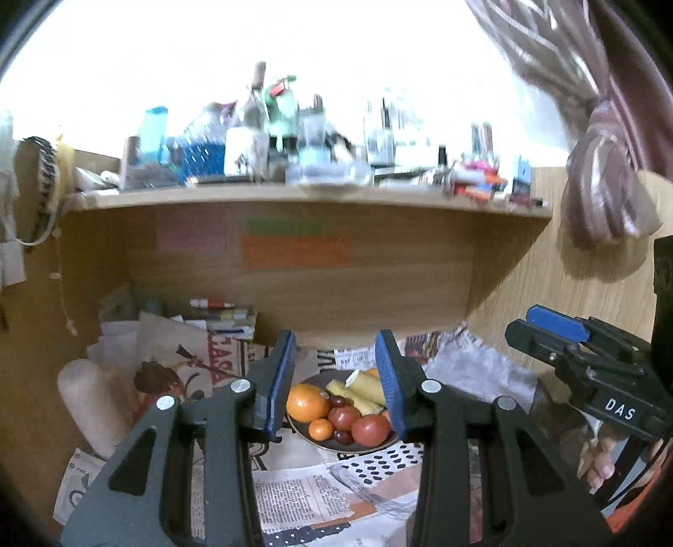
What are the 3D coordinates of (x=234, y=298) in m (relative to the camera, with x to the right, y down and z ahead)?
(-0.197, 0.052, 0.473)

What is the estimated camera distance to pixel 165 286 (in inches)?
16.96

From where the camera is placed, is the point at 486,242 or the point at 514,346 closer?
the point at 514,346

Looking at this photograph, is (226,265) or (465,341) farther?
(465,341)

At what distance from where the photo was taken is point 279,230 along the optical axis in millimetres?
461

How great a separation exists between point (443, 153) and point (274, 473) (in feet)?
1.504

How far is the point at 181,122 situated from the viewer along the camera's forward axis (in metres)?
0.369

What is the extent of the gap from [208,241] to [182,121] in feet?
0.814

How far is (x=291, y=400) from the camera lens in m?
0.331

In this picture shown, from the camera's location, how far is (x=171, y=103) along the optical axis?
1.153 feet

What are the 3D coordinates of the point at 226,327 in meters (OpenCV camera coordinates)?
(-0.181, 0.091, 0.391)

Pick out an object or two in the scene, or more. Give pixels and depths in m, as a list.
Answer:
- wooden shelf [295,198]: 0.250 m

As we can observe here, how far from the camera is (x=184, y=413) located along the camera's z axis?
0.206 ft

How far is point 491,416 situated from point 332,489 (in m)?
0.281

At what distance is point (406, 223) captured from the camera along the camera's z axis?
1.675 ft

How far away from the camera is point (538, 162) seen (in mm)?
372

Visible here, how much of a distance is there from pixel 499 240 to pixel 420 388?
1.740 ft

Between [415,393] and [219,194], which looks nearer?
[415,393]
